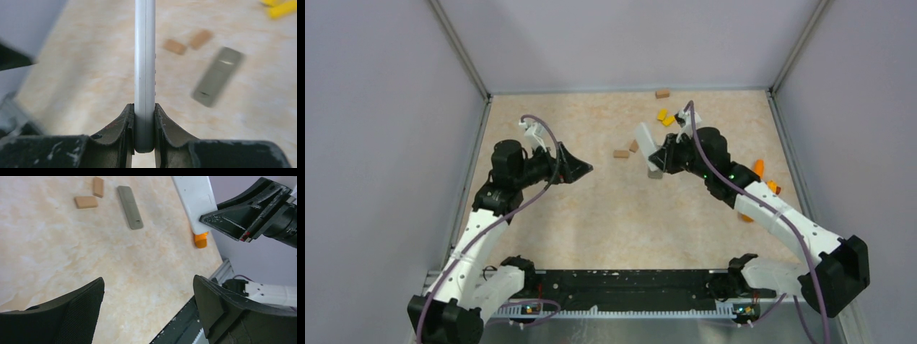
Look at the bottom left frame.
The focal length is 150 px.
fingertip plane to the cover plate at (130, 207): 31.5 centimetres
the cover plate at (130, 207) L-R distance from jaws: 6.1 centimetres to the left
